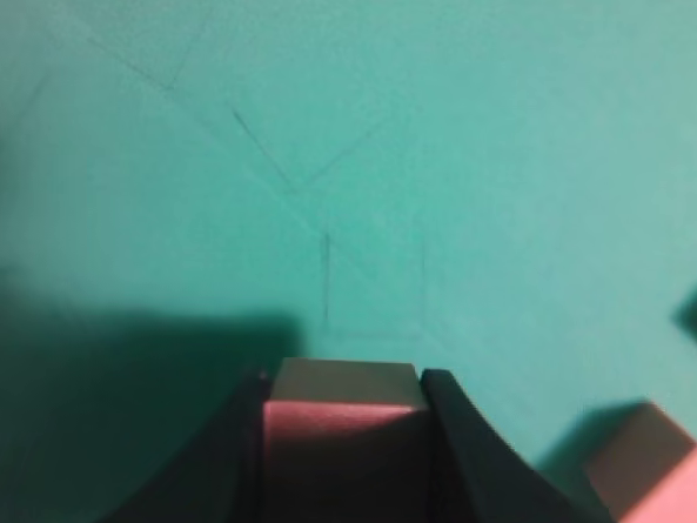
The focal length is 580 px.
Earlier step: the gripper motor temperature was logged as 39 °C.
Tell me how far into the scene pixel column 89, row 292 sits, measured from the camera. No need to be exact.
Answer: approximately 18 cm
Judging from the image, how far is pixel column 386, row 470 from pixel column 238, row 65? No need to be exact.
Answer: approximately 12 cm
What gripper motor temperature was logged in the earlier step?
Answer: The gripper motor temperature was logged as 39 °C.
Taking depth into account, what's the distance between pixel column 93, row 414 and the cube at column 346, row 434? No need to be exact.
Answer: approximately 12 cm
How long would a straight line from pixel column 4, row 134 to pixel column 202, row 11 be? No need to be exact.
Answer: approximately 7 cm
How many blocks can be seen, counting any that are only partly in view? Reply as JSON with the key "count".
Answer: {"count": 2}
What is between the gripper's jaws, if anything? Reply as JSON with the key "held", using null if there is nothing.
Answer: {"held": "reddish block"}
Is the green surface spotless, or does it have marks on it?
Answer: The green surface has faint dark lines marked on it.
